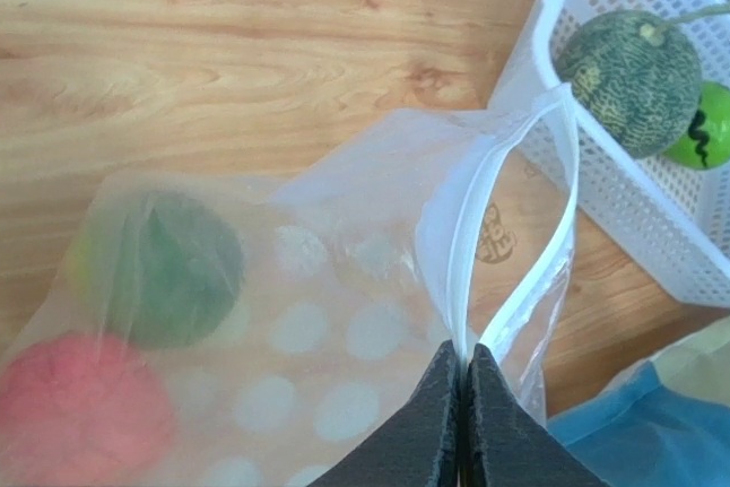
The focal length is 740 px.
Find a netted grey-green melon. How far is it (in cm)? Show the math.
Pixel: (625, 62)
Opposite edges: (587, 21), (687, 126)
Apparent span = √((687 − 587)² + (126 − 21)²) = 145 px
True span ≈ 11.8 cm
Distance from the camera = focal length × true span / apparent span = 740 × 11.8 / 145 = 60.2 cm
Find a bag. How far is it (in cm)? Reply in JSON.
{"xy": [173, 384], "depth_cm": 34.3}
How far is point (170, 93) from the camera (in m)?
0.426
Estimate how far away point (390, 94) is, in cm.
53.4
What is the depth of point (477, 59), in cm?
60.3
